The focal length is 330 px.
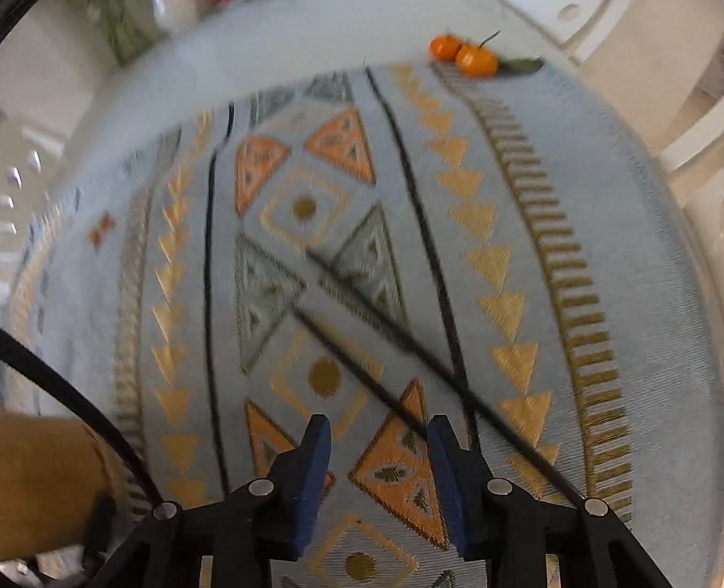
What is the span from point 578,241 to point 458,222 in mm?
77

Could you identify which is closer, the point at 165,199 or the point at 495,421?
the point at 495,421

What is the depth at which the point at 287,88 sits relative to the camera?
0.262m

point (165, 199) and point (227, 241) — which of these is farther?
point (165, 199)

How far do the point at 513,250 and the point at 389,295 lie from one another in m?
0.075

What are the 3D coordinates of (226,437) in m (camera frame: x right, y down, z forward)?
(-0.074, 0.074, 0.153)

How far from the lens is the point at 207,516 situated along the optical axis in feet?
0.207

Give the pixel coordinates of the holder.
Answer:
(26, 481)

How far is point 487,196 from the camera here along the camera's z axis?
18.2 cm

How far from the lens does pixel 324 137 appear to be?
212 millimetres

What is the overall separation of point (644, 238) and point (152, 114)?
500mm

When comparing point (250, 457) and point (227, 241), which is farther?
point (227, 241)

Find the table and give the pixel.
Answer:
(653, 264)

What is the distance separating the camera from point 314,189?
19.7cm

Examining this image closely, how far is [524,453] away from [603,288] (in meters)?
0.107

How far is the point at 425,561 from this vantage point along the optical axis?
0.393 feet

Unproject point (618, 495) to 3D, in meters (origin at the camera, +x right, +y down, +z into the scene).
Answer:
(0.143, 0.105, 0.113)

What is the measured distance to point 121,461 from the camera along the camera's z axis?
0.152 meters

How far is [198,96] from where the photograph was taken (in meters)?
0.288
